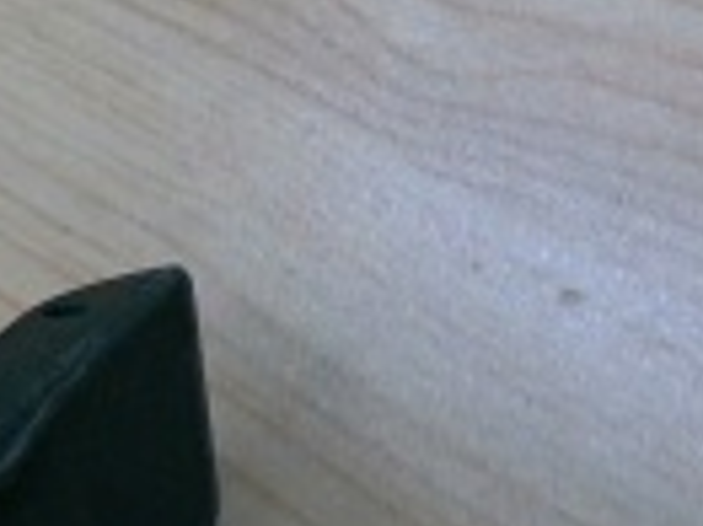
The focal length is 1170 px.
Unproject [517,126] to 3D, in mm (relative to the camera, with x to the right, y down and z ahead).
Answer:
(17, -14, 118)

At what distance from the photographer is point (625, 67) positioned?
119mm

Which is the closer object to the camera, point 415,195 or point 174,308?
point 174,308

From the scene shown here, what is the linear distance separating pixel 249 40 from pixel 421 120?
0.071 feet

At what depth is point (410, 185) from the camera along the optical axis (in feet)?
0.384

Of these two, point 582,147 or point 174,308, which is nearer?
point 174,308

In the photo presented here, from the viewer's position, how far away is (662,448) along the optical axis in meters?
0.100

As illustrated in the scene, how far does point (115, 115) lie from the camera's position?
0.128m

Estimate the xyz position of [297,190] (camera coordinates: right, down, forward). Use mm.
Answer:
(-5, -7, 120)

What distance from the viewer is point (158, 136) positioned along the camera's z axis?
12.6 centimetres

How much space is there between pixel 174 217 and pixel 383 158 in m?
0.021

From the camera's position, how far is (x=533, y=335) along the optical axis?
0.107 meters

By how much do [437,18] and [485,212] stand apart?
0.95 inches

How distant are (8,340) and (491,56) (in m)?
0.060

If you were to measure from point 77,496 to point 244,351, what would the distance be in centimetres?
3.7

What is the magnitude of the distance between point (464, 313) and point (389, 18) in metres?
0.036

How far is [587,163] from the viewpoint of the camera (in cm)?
11.4

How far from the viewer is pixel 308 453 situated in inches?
4.21

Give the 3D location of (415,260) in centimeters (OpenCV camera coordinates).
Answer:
(0.7, 0.0, 11.3)

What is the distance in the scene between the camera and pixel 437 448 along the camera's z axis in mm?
105
